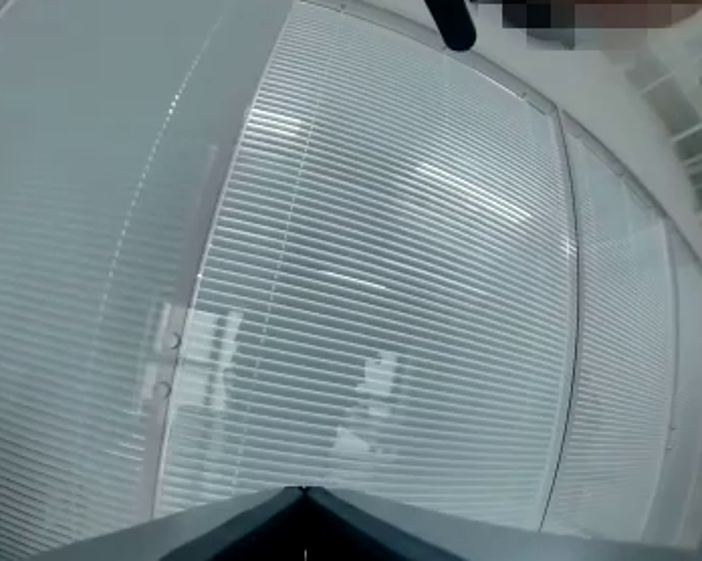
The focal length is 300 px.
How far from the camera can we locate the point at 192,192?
1.941 ft

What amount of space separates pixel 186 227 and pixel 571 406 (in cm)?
116.2

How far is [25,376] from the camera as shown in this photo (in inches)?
14.68

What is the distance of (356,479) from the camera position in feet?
1.837

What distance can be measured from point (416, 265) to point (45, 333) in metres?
0.821

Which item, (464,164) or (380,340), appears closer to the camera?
(380,340)

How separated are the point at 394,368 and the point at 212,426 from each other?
1.310ft

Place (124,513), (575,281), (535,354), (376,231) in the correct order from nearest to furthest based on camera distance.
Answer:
(124,513) < (376,231) < (535,354) < (575,281)

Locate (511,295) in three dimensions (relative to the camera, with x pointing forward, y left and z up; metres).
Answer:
(0.816, -0.441, -0.031)

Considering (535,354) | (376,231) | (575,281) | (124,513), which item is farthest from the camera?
(575,281)

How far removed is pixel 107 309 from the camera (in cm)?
47.3

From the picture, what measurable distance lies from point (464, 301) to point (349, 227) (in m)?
0.335

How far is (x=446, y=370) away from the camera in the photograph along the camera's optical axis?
691mm

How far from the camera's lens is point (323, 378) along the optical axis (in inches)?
23.23

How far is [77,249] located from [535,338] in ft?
3.779

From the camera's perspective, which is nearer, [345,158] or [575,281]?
[345,158]

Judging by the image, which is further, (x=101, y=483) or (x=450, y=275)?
(x=450, y=275)

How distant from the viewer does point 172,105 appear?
62.7 centimetres

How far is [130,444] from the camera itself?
0.419 m

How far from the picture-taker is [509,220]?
2.895ft

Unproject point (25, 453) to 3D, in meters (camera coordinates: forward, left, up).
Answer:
(0.329, 0.643, -0.319)

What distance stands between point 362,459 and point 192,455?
0.352 meters

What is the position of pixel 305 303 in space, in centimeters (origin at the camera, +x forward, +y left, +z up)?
(61.6, 9.2, -4.6)
